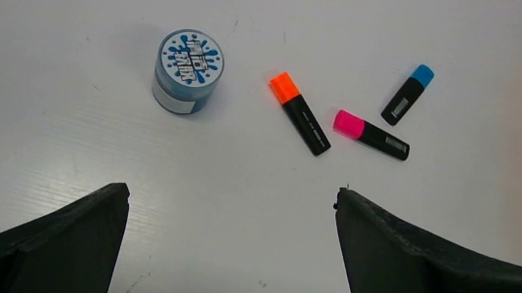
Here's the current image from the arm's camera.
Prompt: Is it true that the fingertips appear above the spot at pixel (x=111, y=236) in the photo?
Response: yes

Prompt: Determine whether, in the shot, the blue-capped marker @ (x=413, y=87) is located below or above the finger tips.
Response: above

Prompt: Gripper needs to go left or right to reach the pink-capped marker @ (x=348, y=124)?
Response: right

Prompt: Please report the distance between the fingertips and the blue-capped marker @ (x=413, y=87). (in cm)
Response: 43.6 cm

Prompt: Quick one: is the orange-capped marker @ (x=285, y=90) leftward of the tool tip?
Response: no

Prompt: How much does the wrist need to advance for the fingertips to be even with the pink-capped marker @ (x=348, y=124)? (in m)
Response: 0.235 m

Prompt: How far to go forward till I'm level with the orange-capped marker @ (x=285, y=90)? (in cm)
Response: 25.5 cm

